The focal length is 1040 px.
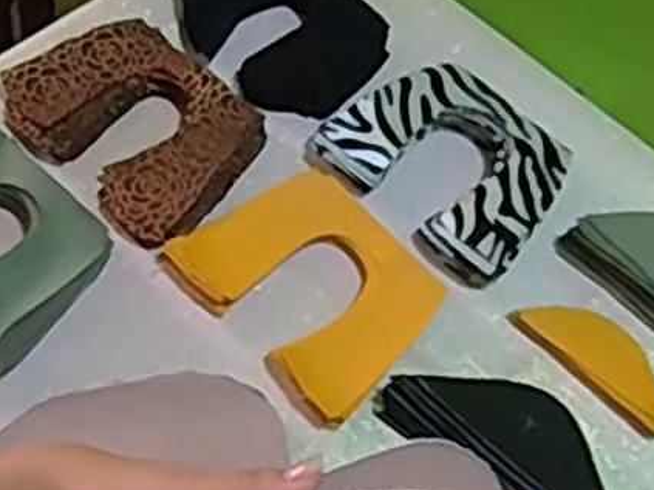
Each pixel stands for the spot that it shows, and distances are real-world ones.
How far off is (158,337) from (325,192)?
15.5cm

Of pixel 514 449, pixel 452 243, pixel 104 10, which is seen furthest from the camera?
pixel 104 10

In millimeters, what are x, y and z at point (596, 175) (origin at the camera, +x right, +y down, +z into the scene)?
(196, -51, 792)

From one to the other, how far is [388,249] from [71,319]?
0.218 meters

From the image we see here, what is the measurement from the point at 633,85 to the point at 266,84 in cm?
28.2

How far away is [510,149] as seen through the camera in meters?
0.747

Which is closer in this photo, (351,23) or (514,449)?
(514,449)

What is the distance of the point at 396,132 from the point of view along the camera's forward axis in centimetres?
73.9

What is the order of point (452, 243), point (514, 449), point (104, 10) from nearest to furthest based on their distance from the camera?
point (514, 449) < point (452, 243) < point (104, 10)

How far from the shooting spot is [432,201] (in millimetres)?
761

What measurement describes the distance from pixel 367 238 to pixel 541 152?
14.2cm

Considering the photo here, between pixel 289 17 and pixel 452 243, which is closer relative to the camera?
pixel 452 243

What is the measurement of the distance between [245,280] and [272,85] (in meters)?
0.174

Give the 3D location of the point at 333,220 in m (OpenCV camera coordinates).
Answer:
(0.004, -0.017, 0.719)

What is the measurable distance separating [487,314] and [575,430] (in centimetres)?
10.1

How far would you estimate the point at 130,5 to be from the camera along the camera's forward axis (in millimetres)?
804

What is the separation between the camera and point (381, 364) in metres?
0.661

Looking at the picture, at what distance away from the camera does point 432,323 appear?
0.705 metres

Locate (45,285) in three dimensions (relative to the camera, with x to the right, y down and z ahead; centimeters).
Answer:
(-17.6, 2.5, 63.6)

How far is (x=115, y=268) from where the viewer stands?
0.689 metres

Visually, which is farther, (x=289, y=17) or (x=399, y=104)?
(x=289, y=17)

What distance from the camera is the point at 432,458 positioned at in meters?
0.377

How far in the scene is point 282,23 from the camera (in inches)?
32.40
